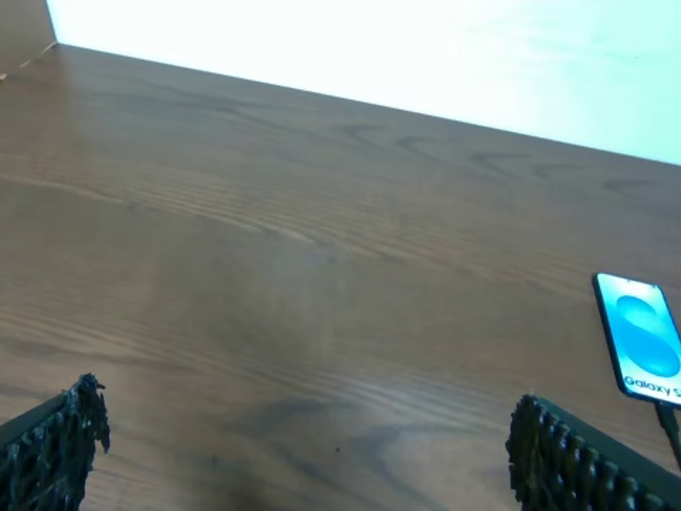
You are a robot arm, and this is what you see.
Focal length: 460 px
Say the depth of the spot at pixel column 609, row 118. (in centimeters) I'd say 74.2 cm.
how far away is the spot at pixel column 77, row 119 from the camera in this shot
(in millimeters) About 604 mm from the camera.
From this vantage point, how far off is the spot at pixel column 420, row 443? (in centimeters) Maybe 37.8 cm.
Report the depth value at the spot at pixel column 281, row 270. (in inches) 18.9 in from the camera.
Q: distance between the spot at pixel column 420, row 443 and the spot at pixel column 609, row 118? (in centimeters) They're about 62.4 cm apart.
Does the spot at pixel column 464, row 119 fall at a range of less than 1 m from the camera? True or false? true
